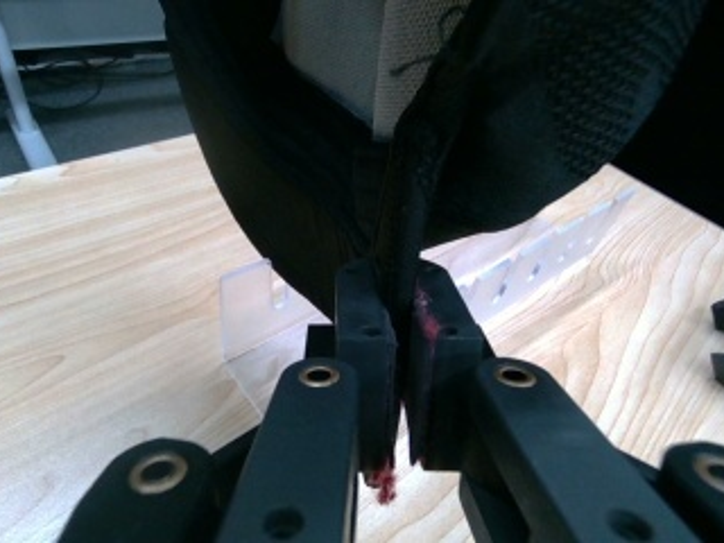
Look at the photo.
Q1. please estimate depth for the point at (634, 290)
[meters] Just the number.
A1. 0.388

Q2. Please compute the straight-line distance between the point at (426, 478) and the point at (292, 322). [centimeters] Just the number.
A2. 11.4

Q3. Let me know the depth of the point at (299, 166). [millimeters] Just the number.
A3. 129

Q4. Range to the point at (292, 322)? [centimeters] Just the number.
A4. 29.3

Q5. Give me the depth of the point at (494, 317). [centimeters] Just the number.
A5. 33.7

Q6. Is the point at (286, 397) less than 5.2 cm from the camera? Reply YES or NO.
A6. NO.

